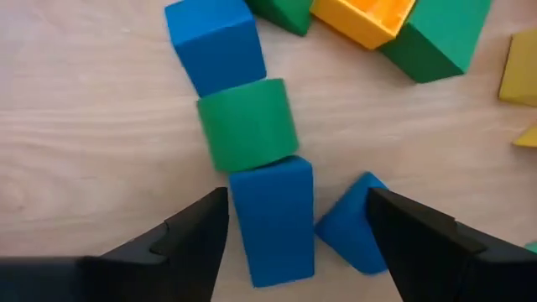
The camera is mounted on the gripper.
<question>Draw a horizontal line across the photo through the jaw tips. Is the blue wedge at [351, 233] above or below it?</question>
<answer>The blue wedge at [351, 233] appears below the jaw tips in the photo.</answer>
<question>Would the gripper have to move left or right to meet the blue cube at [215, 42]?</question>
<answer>The answer is left.</answer>
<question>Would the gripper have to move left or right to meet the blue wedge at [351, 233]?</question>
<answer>The answer is right.</answer>
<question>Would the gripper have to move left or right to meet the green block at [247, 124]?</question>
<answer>The answer is left.</answer>
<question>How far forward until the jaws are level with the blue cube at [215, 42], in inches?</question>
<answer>0.3 in or so.</answer>
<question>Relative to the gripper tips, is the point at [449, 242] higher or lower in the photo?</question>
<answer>In the photo, the point at [449, 242] appears lower than the gripper tips.</answer>
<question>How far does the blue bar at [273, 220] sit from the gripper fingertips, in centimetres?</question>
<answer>Roughly 1.2 cm.</answer>
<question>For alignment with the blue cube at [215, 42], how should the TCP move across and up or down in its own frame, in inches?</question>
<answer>Move the gripper 1.2 in left and 2.3 in up.</answer>
